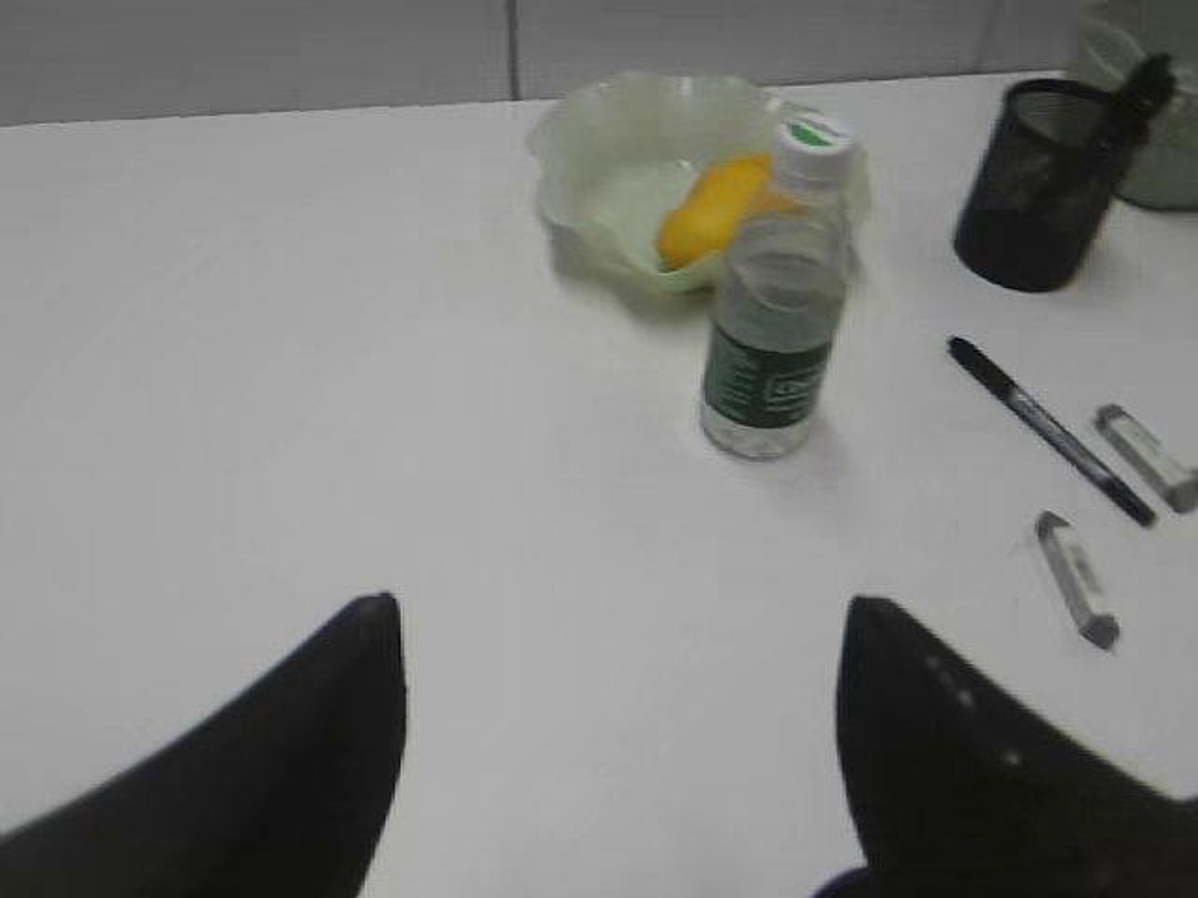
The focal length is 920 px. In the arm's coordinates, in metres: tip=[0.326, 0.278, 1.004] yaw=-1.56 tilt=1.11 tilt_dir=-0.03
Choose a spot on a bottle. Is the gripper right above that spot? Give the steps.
Bottle: pixel (772, 309)
Spot straight below the gripper: below the picture
Offset right in the picture: about 0.082 m
Offset up in the picture: about 0.248 m
Picture right, in the arm's axes = (cos(yaw), sin(yaw)) = (cos(-1.56), sin(-1.56)) = (0.011, -1.000)
Picture up, in the arm's axes = (-sin(yaw), cos(yaw)) = (1.000, 0.011)
Move = offset right * picture right + offset up * picture up = 0.082 * (0.011, -1.000) + 0.248 * (1.000, 0.011) = (0.249, -0.079) m
Target = tip + move = (0.326, 0.278) + (0.249, -0.079) = (0.575, 0.199) m
Length of the move = sqrt(0.249^2 + (-0.079)^2) = 0.261 m
Lined up (within 0.02 m)? 0.261 >= 0.02, so no
